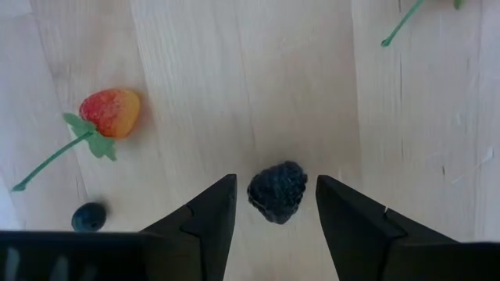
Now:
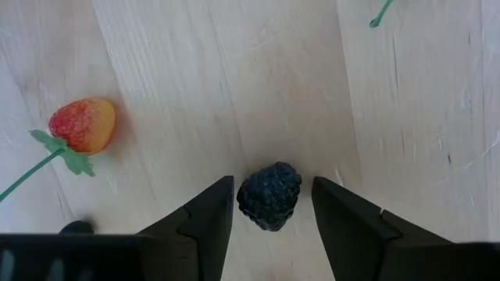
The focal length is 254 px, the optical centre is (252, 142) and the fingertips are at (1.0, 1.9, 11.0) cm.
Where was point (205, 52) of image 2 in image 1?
[229, 54]
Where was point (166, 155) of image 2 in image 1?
[182, 146]
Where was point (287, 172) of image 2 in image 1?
[295, 171]
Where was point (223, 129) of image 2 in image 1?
[239, 126]
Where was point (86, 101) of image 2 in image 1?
[115, 91]
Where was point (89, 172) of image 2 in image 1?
[111, 156]
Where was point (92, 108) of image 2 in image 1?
[120, 98]
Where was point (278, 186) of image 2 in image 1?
[287, 182]
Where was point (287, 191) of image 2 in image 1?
[295, 187]
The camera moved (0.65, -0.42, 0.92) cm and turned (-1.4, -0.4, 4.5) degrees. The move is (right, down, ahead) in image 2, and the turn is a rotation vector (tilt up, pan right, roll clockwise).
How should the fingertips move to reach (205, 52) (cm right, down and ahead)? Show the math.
Match in image 1: (229, 54)
Lens distortion: small
With the camera's turn undone = (229, 54) rotated by (1.4, 0.4, -4.5) degrees = (223, 49)
Shift in x = 223 − 205 = 18 px
Pixels from centre = 223 − 252 = -29 px
Depth = (focal length × move right − pixels from centre × move ahead) ÷ shift = (254 × 0.65 − (-29) × 0.92) ÷ 18 = (165.1 − (-26.68)) ÷ 18 = 191.78 ÷ 18 = 10.7 cm
Right of the camera = (x − centre x) × depth ÷ focal length = (205 − 252) × 10.7 ÷ 254 = -2.0 cm
Down from the camera = (y − centre y) × depth ÷ focal length = (52 − 142) × 10.7 ÷ 254 = -3.8 cm
Offset = (right, down, depth) − fingertips = (-2.0, -3.8, 10.7) − (1.0, 1.9, 11.0) = (-3.0, -5.7, -0.3) cm
Between the fingers? no
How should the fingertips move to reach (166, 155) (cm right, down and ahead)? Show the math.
Match in image 1: (182, 146)
Lens distortion: small
With the camera's turn undone = (182, 146) rotated by (1.4, 0.4, -4.5) degrees = (184, 145)
Shift in x = 184 − 166 = 18 px
Pixels from centre = 184 − 252 = -68 px
Depth = (focal length × move right − pixels from centre × move ahead) ÷ shift = (254 × 0.65 − (-68) × 0.92) ÷ 18 = (165.1 − (-62.56)) ÷ 18 = 227.66 ÷ 18 = 12.6 cm
Right of the camera = (x − centre x) × depth ÷ focal length = (166 − 252) × 12.6 ÷ 254 = -4.3 cm
Down from the camera = (y − centre y) × depth ÷ focal length = (155 − 142) × 12.6 ÷ 254 = 0.6 cm
Offset = (right, down, depth) − fingertips = (-4.3, 0.6, 12.6) − (1.0, 1.9, 11.0) = (-5.3, -1.3, 1.6) cm
Between the fingers? no
